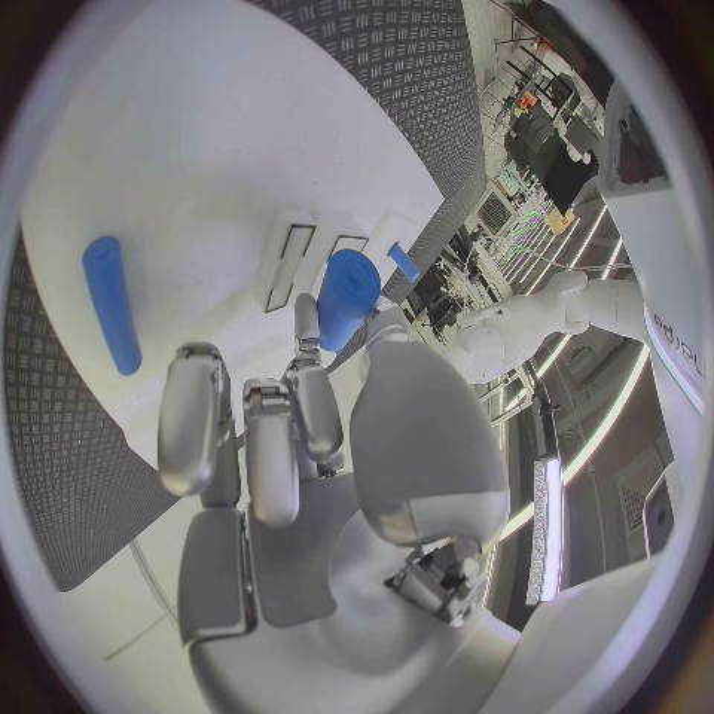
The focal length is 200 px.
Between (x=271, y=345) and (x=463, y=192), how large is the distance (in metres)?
0.411

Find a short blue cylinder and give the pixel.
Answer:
(348, 296)

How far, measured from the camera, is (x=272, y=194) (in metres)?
0.084

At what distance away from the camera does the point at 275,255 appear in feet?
0.349

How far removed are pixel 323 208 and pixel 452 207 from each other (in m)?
0.347

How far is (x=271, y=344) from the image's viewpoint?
195mm

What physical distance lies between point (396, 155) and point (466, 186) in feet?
0.957

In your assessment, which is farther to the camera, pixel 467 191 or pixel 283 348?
pixel 467 191

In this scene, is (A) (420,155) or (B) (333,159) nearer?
(B) (333,159)

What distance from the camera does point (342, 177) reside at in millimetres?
108

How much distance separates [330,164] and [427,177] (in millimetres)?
149

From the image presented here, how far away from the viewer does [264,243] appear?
103 mm

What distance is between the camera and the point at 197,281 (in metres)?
0.084

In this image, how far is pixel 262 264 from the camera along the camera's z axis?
0.113 meters

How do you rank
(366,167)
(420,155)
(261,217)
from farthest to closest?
(420,155), (366,167), (261,217)

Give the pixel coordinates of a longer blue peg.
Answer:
(112, 301)

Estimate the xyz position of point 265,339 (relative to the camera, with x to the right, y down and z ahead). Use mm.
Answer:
(-80, -12, 180)

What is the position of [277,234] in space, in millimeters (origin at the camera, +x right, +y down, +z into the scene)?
(-41, -55, 101)

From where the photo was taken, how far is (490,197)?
1579 mm
